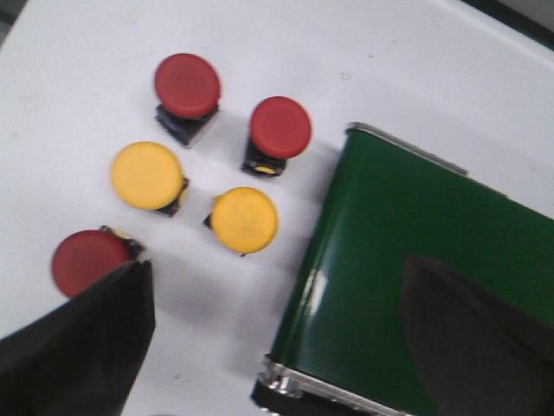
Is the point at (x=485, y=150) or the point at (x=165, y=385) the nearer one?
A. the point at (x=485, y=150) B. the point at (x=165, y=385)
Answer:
B
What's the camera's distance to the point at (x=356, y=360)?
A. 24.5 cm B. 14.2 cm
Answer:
A
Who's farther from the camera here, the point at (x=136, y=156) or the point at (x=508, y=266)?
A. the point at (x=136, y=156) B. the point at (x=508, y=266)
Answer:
B
